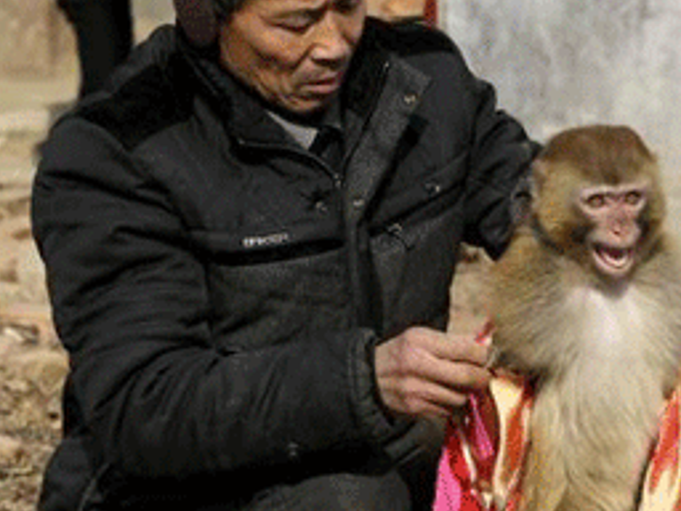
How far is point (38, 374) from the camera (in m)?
7.449
